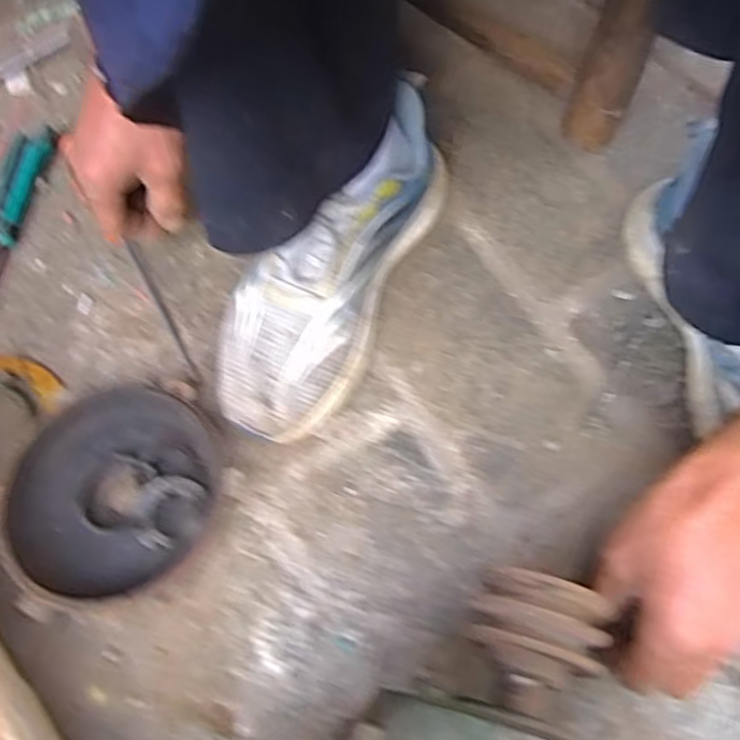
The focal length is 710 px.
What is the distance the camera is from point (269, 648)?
1.513 ft

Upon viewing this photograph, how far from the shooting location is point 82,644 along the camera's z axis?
1.518 ft

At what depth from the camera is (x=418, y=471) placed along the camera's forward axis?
505mm

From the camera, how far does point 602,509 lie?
19.18 inches

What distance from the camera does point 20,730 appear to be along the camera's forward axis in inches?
15.80

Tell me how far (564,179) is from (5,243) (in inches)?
18.80

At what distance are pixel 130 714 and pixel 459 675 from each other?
204 millimetres

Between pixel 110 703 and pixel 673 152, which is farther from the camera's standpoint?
pixel 673 152

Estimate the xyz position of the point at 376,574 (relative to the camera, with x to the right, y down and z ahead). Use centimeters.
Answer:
(0.4, 13.5, 47.8)

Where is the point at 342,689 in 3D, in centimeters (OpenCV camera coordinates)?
(-1.7, 19.7, 44.9)

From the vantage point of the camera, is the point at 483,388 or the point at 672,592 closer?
the point at 672,592

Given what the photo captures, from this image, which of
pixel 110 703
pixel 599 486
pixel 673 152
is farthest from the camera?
pixel 673 152

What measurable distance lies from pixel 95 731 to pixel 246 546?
0.137 m

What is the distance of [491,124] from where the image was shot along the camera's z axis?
24.99 inches

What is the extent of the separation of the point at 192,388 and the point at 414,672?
9.52 inches

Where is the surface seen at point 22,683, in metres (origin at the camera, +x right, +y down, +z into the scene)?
(-0.202, 0.181, 0.420)

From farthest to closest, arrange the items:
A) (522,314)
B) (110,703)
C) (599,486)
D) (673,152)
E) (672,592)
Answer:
(673,152) → (522,314) → (599,486) → (110,703) → (672,592)

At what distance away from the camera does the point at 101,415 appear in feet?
1.698

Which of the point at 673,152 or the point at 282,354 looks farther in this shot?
the point at 673,152

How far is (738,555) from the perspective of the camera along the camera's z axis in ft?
1.229

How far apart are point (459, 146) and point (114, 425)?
1.214ft

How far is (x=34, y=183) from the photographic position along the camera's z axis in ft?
2.028

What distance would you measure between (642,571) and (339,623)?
0.629ft
